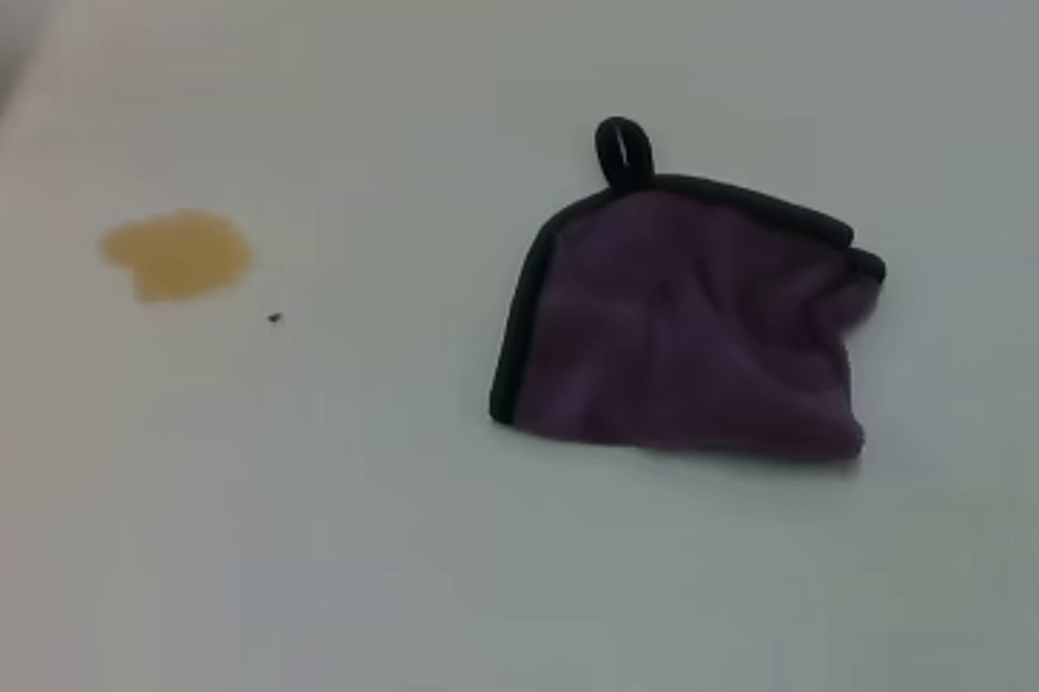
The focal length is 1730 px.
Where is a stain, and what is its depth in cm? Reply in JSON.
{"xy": [192, 254], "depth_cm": 59.1}
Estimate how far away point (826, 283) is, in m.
0.584
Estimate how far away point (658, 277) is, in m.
0.584
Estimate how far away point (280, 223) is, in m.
0.600
